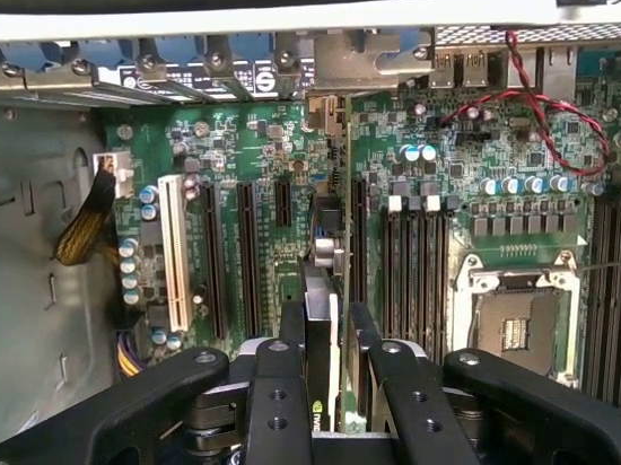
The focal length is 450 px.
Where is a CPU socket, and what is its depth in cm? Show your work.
Location: (517, 324)
Edges: (451, 313), (576, 318)
Apparent size = sqrt((576 - 451)**2 + (318 - 313)**2) = 125 px
Real size ~ 7.8 cm
Distance = focal length * real size / apparent size = 450 * 7.8 / 125 = 28.1 cm
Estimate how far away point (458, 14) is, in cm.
9.1
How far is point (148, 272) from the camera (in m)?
0.253
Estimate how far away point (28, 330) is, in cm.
17.7
